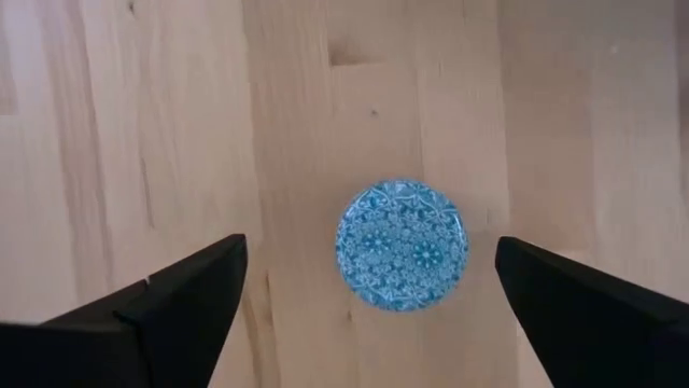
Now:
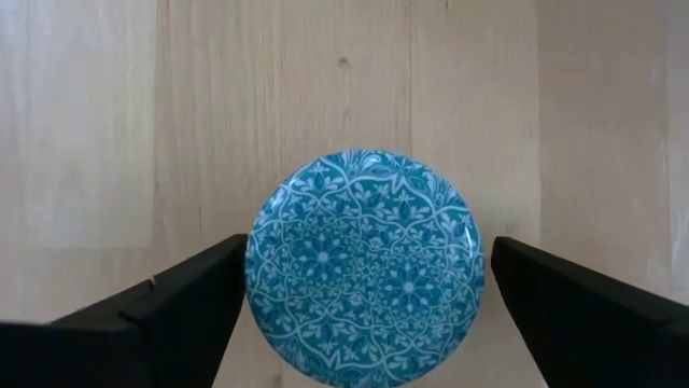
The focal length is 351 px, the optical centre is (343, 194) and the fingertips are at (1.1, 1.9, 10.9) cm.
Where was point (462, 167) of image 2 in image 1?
[456, 173]
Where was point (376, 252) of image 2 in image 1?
[407, 237]
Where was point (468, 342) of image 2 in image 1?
[461, 281]
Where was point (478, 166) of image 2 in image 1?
[466, 173]
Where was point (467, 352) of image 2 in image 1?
[461, 286]
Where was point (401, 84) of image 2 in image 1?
[412, 124]
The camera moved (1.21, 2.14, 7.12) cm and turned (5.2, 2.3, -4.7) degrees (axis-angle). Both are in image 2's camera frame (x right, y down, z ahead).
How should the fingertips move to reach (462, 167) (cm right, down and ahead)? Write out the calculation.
Same point in image 1: (456, 173)
Lens distortion: small
Corrected for the turn = (456, 173) rotated by (-5.2, -2.3, 4.7) degrees = (441, 214)
Shift in y = 214 − 167 = 47 px
Pixels from centre = 214 − 194 = 20 px
Depth = (focal length × move down − pixels from centre × move ahead) / shift = (351 × 2.14 − 20 × 7.12) / 47 = (751.14 − 142.4) / 47 = 608.74 / 47 = 13.0 cm
Right of the camera = (x − centre x) × depth / focal length = (462 − 343) × 13.0 / 351 = 4.4 cm
Down from the camera = (y − centre y) × depth / focal length = (167 − 194) × 13.0 / 351 = -1.0 cm
Offset = (right, down, depth) − fingertips = (4.4, -1.0, 13.0) − (1.1, 1.9, 10.9) = (3.3, -2.9, 2.1) cm
Between the fingers? no
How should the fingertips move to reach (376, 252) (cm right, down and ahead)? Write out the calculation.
Same point in image 1: (407, 237)
Lens distortion: small
Corrected for the turn = (407, 237) rotated by (-5.2, -2.3, 4.7) degrees = (388, 274)
Shift in y = 274 − 252 = 22 px
Pixels from centre = 274 − 194 = 80 px
Depth = (focal length × move down − pixels from centre × move ahead) / shift = (351 × 2.14 − 80 × 7.12) / 22 = (751.14 − 569.6) / 22 = 181.54 / 22 = 8.3 cm
Right of the camera = (x − centre x) × depth / focal length = (376 − 343) × 8.3 / 351 = 0.8 cm
Down from the camera = (y − centre y) × depth / focal length = (252 − 194) × 8.3 / 351 = 1.4 cm
Offset = (right, down, depth) − fingertips = (0.8, 1.4, 8.3) − (1.1, 1.9, 10.9) = (-0.3, -0.5, -2.6) cm
Between the fingers? maybe
